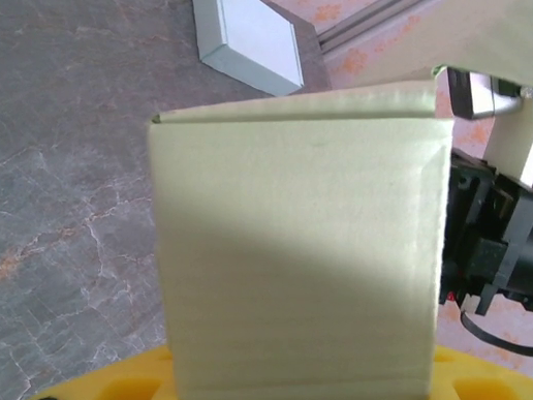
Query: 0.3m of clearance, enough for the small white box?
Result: yes
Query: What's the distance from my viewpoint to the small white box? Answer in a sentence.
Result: Its depth is about 0.483m.
